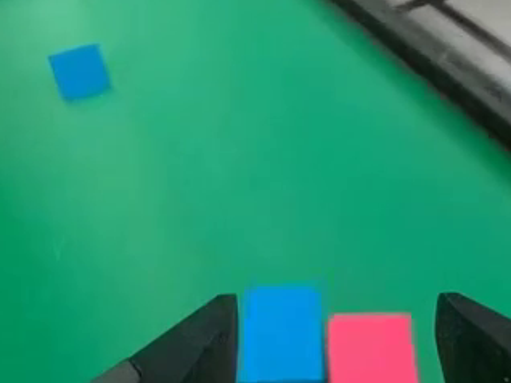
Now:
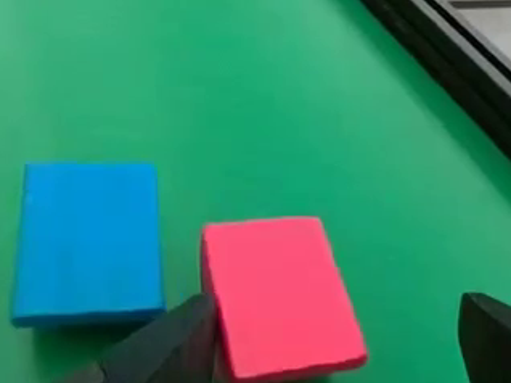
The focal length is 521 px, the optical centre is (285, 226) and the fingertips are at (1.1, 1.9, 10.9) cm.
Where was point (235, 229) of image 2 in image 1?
[348, 320]
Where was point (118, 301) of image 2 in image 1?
[295, 373]
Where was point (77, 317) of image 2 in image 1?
out of view
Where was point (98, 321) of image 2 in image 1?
out of view
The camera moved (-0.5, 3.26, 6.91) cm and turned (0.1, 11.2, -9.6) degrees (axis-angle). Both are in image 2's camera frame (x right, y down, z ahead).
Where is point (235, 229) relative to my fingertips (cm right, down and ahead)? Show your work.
In image 1: (348, 320)
Lens distortion: small
Corrected for the turn = (348, 320) rotated by (-0.1, -11.2, 9.6) degrees = (230, 321)
Shift in y = 321 - 229 = 92 px
Pixels from centre = 321 - 226 = 95 px
Depth = (focal length × move down - pixels from centre × move ahead) / shift = (521 × 3.26 - 95 × 6.91) / 92 = (1698.46 - 656.45) / 92 = 1042.01 / 92 = 11.3 cm
Right of the camera = (x - centre x) × depth / focal length = (235 - 285) × 11.3 / 521 = -1.1 cm
Down from the camera = (y - centre y) × depth / focal length = (229 - 226) × 11.3 / 521 = 0.1 cm
From the fingertips = (right, down, depth) - fingertips = (-1.1, 0.1, 11.3) - (1.1, 1.9, 10.9) = (-2.2, -1.8, 0.4) cm
Would closing now pinch that exact spot? maybe
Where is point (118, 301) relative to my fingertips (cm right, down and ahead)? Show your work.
In image 1: (295, 373)
Lens distortion: small
Corrected for the turn = (295, 373) rotated by (-0.1, -11.2, 9.6) degrees = (167, 368)
Shift in y = 368 - 301 = 67 px
Pixels from centre = 368 - 226 = 142 px
Depth = (focal length × move down - pixels from centre × move ahead) / shift = (521 × 3.26 - 142 × 6.91) / 67 = (1698.46 - 981.22) / 67 = 717.24 / 67 = 10.7 cm
Right of the camera = (x - centre x) × depth / focal length = (118 - 285) × 10.7 / 521 = -3.4 cm
Down from the camera = (y - centre y) × depth / focal length = (301 - 226) × 10.7 / 521 = 1.5 cm
From the fingertips = (right, down, depth) - fingertips = (-3.4, 1.5, 10.7) - (1.1, 1.9, 10.9) = (-4.5, -0.4, -0.2) cm
Would closing now pinch that exact spot? maybe
